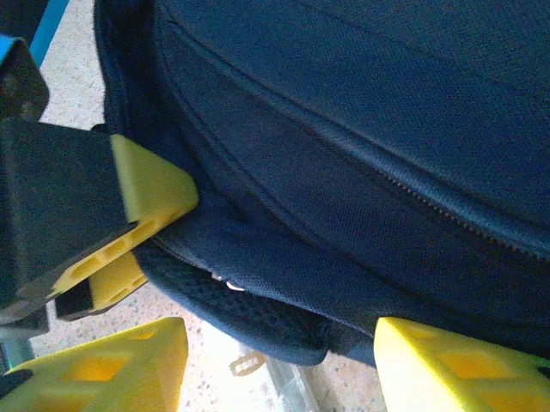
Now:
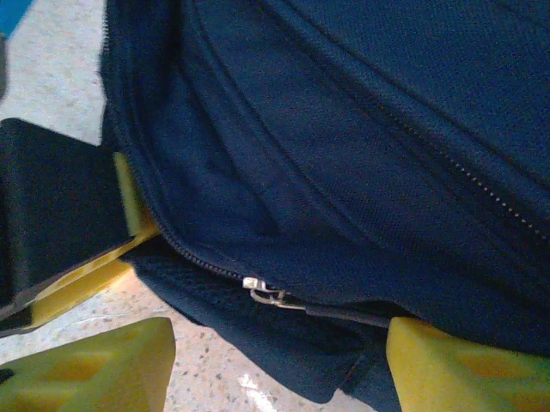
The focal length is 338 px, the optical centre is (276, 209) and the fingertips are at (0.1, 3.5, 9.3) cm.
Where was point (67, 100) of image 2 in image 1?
[88, 84]
